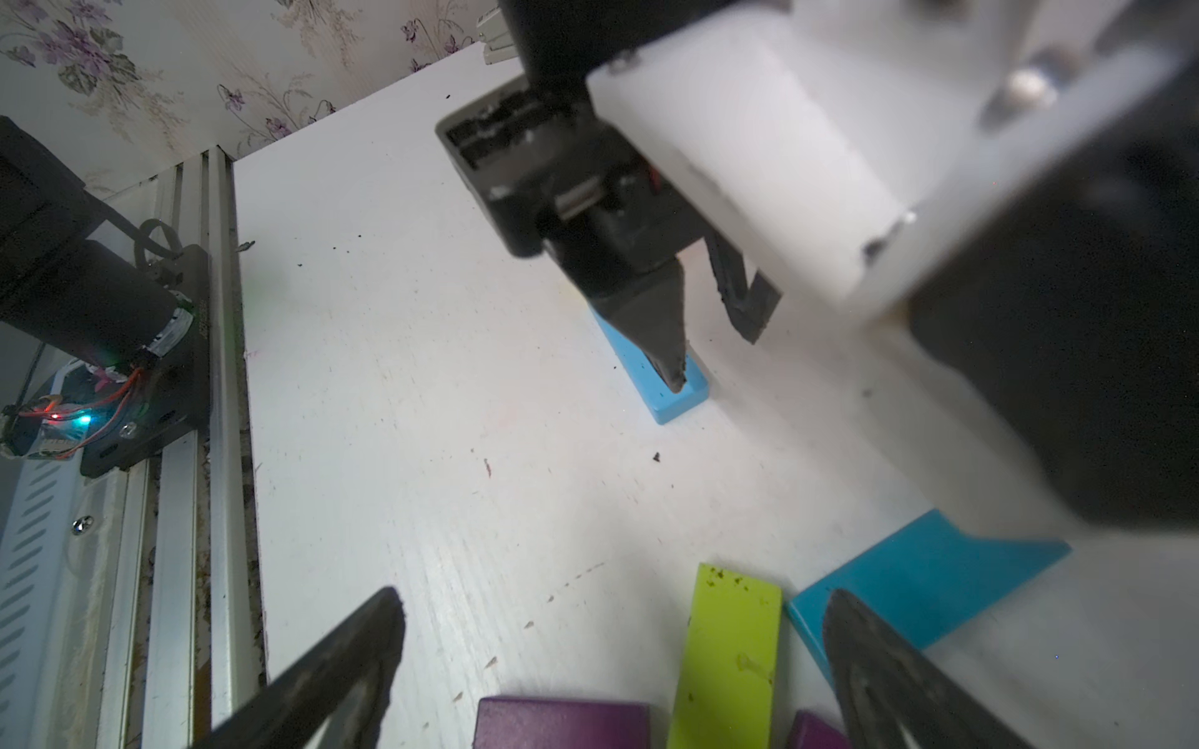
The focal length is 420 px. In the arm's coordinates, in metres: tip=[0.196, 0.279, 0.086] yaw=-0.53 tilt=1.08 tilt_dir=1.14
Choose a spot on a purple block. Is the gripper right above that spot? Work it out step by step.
Purple block: pixel (518, 721)
Going straight down, the gripper lands at: (642, 641)
Error right in the picture ≈ -0.042 m
Error up in the picture ≈ -0.023 m
Picture right, in the arm's axes = (cos(yaw), sin(yaw)) = (cos(-0.53), sin(-0.53)) = (0.863, -0.506)
Picture up, in the arm's axes = (-sin(yaw), cos(yaw)) = (0.506, 0.863)
Move = error right · picture right + error up · picture up = -0.042 · (0.863, -0.506) + (-0.023) · (0.506, 0.863) = (-0.048, 0.001) m
New position = tip + move = (0.196, 0.279) + (-0.048, 0.001) = (0.148, 0.280) m
Length of the move = √((-0.048)² + 0.001²) = 0.048 m
Lined up (within 0.02 m)? 0.048 ≥ 0.02, so no
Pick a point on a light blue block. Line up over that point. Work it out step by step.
Light blue block: pixel (930, 575)
Going straight down, the gripper lands at: (642, 641)
Error right in the picture ≈ 0.101 m
Error up in the picture ≈ 0.016 m
Picture right, in the arm's axes = (cos(yaw), sin(yaw)) = (cos(-0.53), sin(-0.53)) = (0.863, -0.506)
Picture up, in the arm's axes = (-sin(yaw), cos(yaw)) = (0.506, 0.863)
Move = error right · picture right + error up · picture up = 0.101 · (0.863, -0.506) + 0.016 · (0.506, 0.863) = (0.095, -0.037) m
New position = tip + move = (0.196, 0.279) + (0.095, -0.037) = (0.291, 0.242) m
Length of the move = √(0.095² + (-0.037)²) = 0.102 m
Lined up to begin with (within 0.02 m)? 0.102 ≥ 0.02, so no
